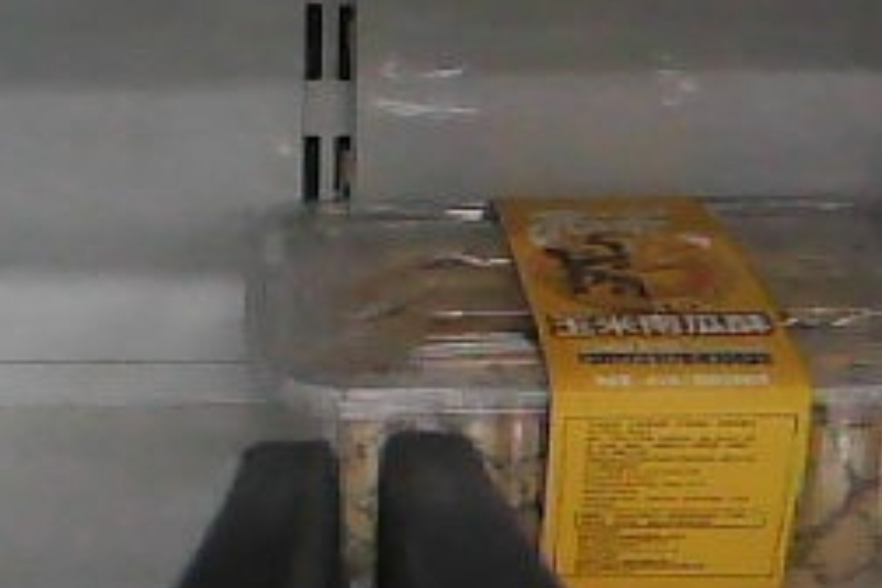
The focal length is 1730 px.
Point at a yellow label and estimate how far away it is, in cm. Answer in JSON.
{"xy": [680, 383], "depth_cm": 48.8}
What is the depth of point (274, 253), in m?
0.59
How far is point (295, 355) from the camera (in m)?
0.52
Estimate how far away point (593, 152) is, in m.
0.64
